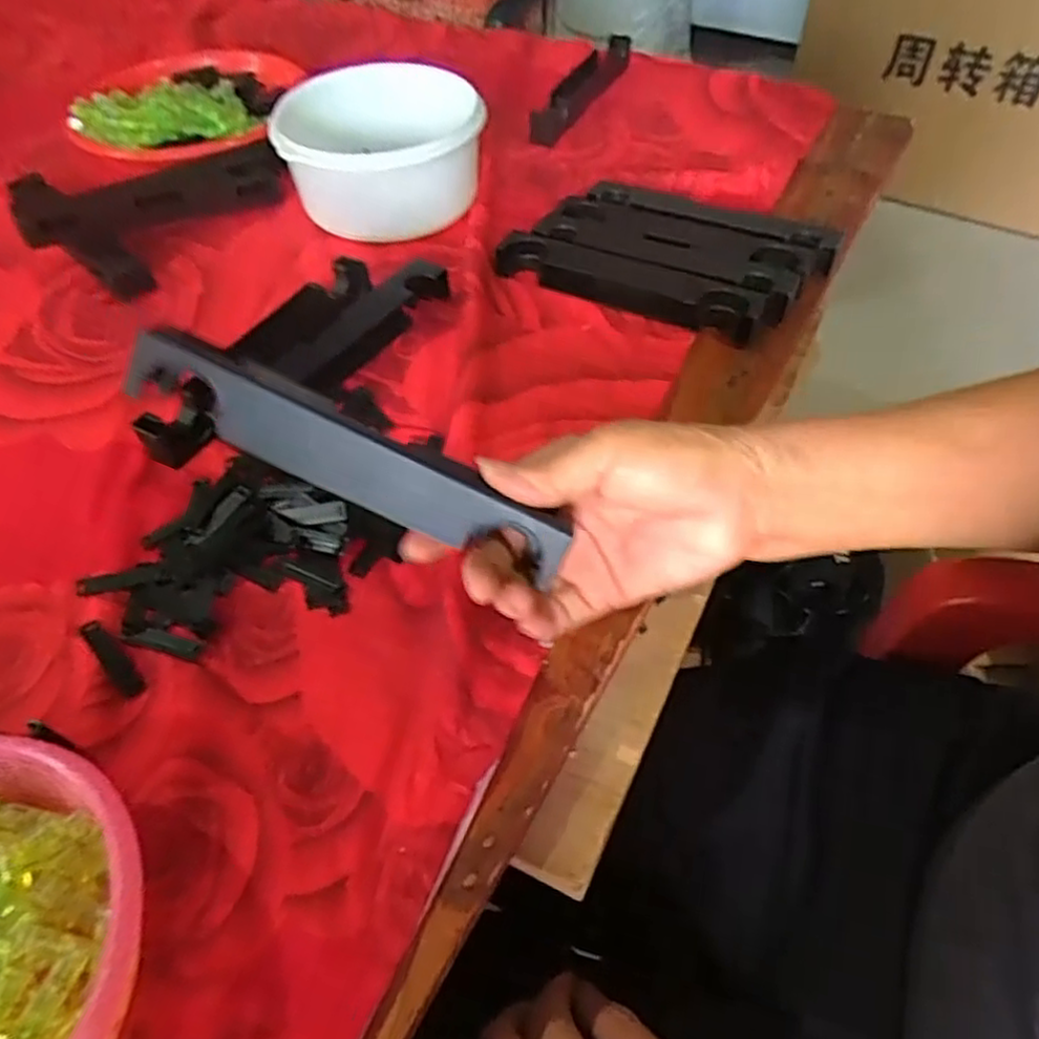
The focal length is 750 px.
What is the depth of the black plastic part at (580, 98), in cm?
73.6
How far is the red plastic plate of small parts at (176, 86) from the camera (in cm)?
72.8
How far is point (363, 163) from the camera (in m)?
0.566
